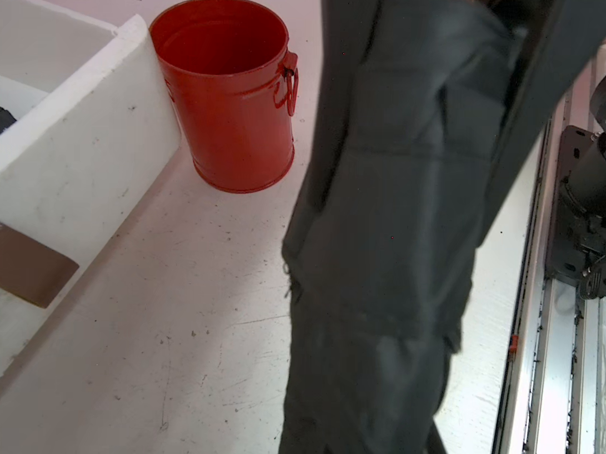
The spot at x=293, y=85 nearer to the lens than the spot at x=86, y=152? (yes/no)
No
